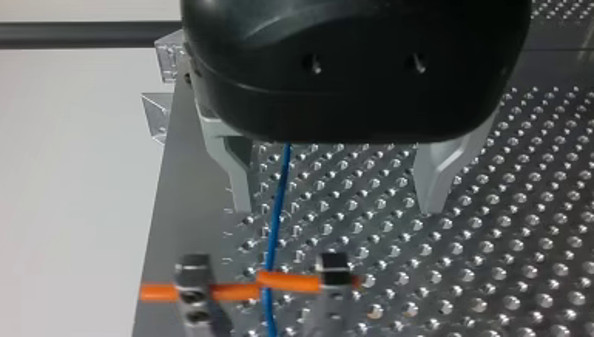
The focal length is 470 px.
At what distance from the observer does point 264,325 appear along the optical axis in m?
0.26

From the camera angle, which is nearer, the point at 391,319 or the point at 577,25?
the point at 391,319

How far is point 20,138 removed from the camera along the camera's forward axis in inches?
15.58

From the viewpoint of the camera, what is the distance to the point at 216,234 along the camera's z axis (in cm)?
29.9

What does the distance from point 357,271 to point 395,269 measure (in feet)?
0.08

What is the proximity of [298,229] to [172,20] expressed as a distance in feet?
1.17

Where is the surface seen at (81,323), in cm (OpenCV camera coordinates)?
(-12.3, 8.9, 26.9)

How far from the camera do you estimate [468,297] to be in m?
0.27

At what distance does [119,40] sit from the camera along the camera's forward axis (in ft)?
1.78

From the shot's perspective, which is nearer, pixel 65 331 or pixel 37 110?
pixel 65 331

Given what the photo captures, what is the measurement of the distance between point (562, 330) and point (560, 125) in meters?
0.20

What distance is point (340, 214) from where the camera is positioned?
0.31m

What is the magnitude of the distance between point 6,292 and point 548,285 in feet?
1.07

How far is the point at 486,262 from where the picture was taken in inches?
11.32

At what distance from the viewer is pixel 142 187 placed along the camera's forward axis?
354mm

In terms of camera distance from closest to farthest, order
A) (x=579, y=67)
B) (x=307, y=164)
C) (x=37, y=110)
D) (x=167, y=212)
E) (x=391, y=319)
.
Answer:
(x=391, y=319) < (x=167, y=212) < (x=307, y=164) < (x=37, y=110) < (x=579, y=67)

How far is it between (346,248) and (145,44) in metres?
0.38

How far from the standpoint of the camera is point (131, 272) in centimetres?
29.5

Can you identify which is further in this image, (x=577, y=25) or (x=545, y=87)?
(x=577, y=25)

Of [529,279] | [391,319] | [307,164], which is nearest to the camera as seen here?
[391,319]

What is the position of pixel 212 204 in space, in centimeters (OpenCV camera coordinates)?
(-5.7, 2.5, 31.7)

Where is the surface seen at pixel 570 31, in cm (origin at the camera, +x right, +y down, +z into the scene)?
(29.6, -14.8, 50.8)

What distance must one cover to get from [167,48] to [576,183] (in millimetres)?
401
